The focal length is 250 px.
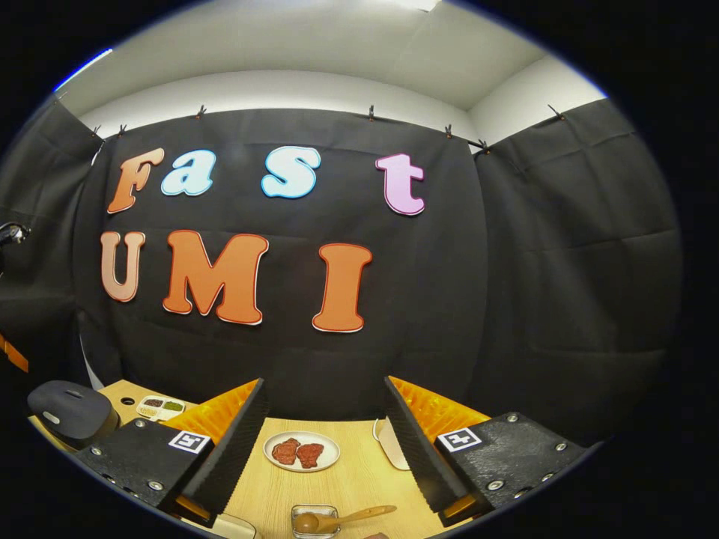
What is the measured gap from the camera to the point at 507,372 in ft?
2.16

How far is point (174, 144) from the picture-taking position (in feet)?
2.02

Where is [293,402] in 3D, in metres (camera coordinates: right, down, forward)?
(-0.201, 0.502, 0.666)

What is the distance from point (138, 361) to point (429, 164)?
1.45m

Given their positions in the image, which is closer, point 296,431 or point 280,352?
point 296,431

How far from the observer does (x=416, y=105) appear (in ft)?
3.89

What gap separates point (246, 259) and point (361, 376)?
56.0 cm

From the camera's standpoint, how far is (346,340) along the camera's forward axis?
71.9 cm

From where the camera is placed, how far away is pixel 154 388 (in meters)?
0.56

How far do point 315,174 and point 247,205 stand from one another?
25.4cm

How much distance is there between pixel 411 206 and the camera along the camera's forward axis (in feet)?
2.65

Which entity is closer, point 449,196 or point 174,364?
point 174,364

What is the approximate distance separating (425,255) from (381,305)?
24.7cm

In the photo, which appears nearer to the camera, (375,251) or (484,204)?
(375,251)

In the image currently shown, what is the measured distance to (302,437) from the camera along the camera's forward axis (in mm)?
513

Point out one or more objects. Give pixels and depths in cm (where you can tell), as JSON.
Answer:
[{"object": "holder", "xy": [314, 521]}, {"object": "plate", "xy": [300, 452], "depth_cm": 43.9}]

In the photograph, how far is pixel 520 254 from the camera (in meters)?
0.75

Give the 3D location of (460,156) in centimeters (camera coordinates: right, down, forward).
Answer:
(47.8, -57.3, 91.9)
